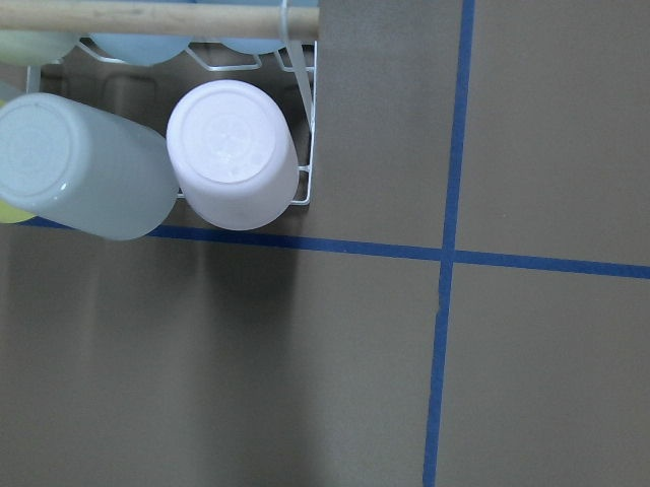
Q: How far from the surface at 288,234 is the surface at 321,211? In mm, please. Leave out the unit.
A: 32
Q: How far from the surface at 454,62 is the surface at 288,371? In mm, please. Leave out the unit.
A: 281
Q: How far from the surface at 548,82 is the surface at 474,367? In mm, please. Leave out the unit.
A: 235
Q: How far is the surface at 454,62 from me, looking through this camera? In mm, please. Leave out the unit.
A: 376
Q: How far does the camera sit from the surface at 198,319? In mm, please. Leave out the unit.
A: 377
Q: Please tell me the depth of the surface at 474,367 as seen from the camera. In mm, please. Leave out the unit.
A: 371
